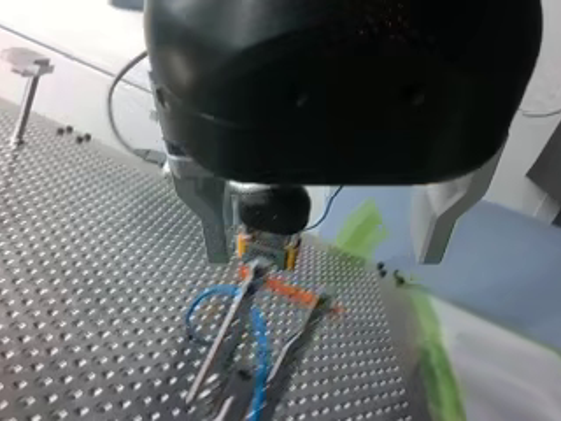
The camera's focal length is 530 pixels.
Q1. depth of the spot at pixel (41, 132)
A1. 76.2 centimetres.

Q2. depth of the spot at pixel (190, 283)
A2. 52.8 centimetres.

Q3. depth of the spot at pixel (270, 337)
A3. 49.1 centimetres.

